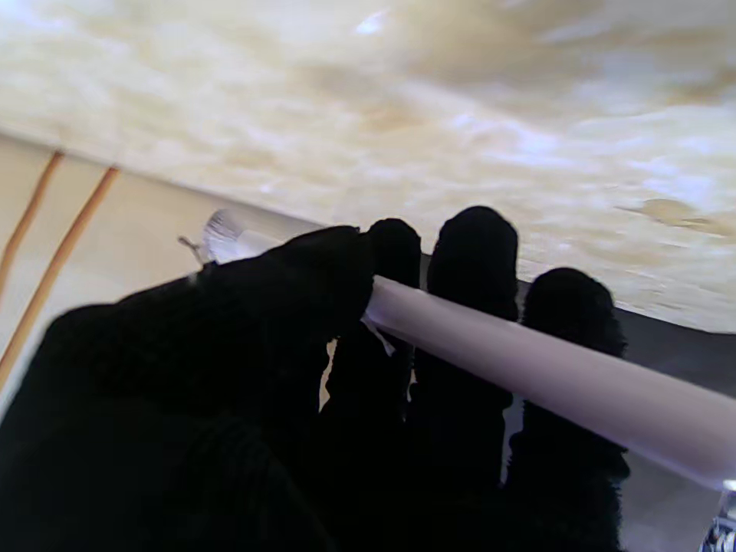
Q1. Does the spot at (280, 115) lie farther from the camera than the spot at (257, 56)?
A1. Yes

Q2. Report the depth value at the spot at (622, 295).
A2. About 0.425 m

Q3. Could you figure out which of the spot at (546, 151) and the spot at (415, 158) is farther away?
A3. The spot at (415, 158)

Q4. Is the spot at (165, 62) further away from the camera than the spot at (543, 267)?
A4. No

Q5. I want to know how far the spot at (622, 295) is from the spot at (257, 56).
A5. About 0.401 m

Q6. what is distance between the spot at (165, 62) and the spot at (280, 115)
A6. About 0.060 m

